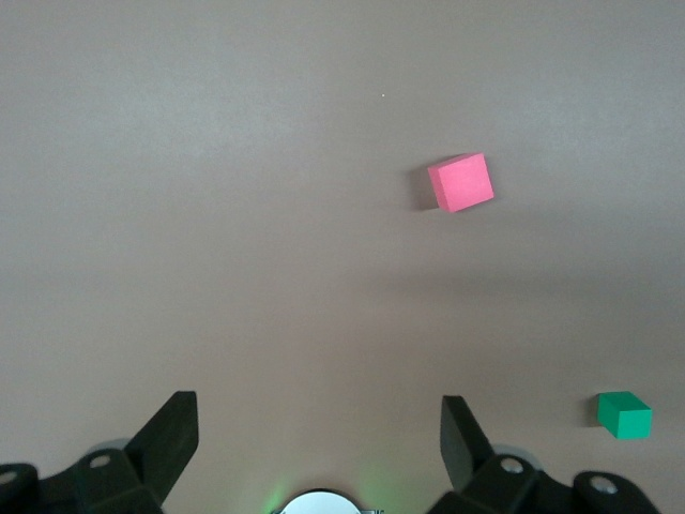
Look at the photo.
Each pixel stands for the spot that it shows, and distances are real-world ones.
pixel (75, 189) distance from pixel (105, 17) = 23 cm
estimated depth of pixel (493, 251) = 60 cm
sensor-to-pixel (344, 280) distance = 61 cm
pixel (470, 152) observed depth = 57 cm
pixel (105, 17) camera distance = 53 cm
